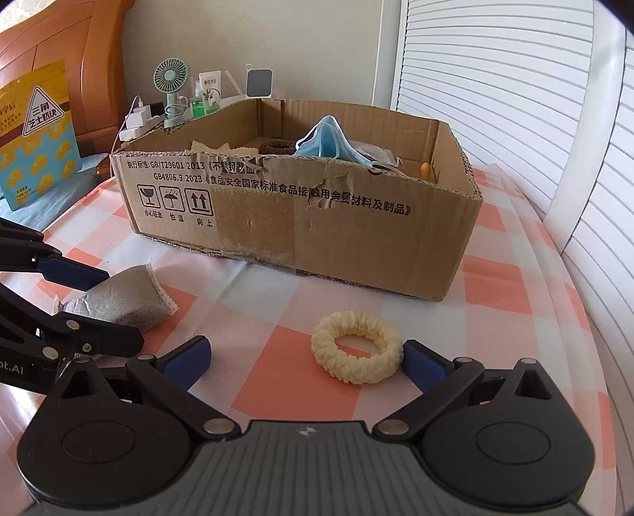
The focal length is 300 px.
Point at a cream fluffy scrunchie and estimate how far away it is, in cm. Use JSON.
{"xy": [353, 370], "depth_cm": 13.1}
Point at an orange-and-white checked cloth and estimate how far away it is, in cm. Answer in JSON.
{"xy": [511, 303], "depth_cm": 17.0}
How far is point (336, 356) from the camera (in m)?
0.135
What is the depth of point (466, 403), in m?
0.077
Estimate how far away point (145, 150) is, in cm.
20.3
